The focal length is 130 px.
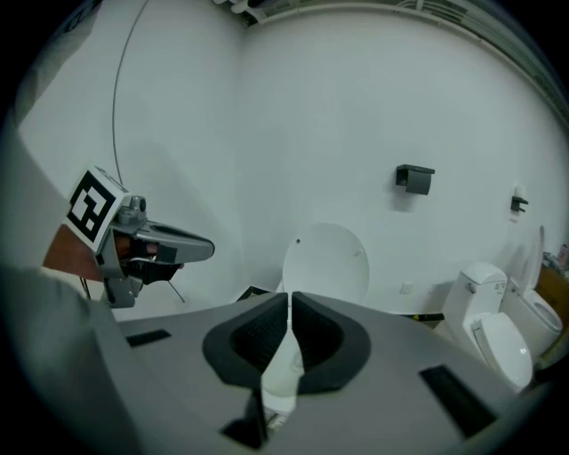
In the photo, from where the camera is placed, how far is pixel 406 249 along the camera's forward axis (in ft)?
2.11

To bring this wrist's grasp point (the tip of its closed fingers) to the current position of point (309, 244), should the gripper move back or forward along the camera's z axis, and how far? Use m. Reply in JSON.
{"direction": "forward", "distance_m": 0.443}

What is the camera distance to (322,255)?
0.53 m

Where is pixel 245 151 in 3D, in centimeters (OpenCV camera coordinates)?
(-29.7, -51.8, 83.5)

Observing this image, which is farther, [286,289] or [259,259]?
[259,259]

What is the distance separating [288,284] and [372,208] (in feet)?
1.96

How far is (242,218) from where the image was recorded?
990mm

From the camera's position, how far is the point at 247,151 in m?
0.83

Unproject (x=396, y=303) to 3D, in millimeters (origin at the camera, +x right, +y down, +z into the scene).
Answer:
(786, 562, 737)

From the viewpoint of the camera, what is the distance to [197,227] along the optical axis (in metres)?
0.66

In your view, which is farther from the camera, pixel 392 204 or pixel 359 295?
pixel 392 204

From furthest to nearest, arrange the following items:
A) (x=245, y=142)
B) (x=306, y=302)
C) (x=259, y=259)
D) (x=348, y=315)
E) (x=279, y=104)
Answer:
(x=259, y=259)
(x=245, y=142)
(x=279, y=104)
(x=306, y=302)
(x=348, y=315)

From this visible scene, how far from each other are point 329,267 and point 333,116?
78.1 centimetres

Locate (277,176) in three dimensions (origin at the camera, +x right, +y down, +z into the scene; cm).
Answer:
(-6.8, -31.3, 80.8)

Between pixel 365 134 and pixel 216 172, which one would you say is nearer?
pixel 365 134

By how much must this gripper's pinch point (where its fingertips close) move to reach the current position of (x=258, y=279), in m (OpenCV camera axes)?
(-0.259, 0.413, 1.005)

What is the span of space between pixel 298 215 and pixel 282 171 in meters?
0.29

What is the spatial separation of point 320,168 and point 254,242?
27.34 inches

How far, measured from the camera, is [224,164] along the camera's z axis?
784 millimetres

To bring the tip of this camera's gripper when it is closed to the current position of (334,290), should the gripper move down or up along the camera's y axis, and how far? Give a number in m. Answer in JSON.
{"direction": "down", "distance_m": 0.210}

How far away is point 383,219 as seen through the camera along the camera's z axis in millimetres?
659

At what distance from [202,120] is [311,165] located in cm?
67.7

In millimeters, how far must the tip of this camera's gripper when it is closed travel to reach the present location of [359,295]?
489

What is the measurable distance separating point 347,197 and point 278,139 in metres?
0.54

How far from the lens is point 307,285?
22.10 inches

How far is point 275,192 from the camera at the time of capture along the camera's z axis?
844 mm

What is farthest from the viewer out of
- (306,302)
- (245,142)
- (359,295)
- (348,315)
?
(245,142)
